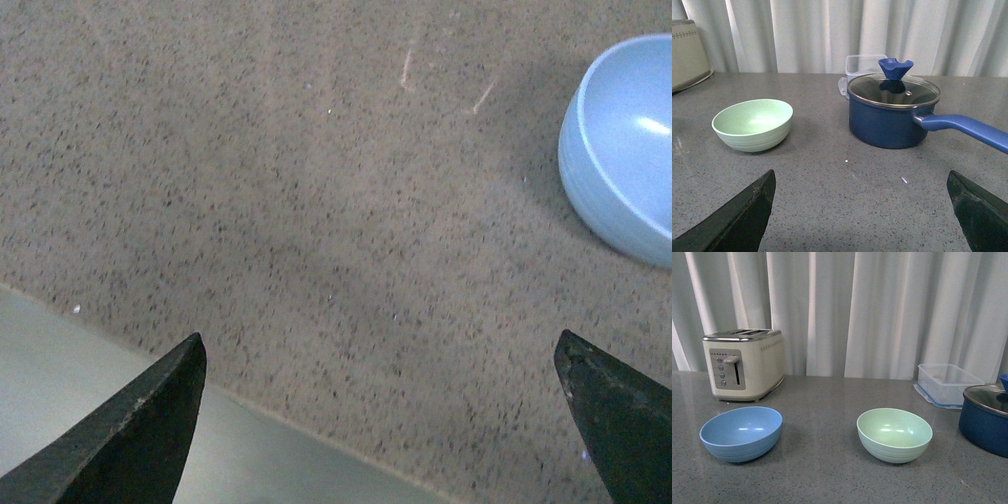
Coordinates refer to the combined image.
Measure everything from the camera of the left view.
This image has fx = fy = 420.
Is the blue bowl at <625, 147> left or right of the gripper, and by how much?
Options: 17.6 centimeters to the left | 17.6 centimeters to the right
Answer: 17.6 centimeters to the right
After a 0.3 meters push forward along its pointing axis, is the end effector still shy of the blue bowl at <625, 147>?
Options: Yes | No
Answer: No
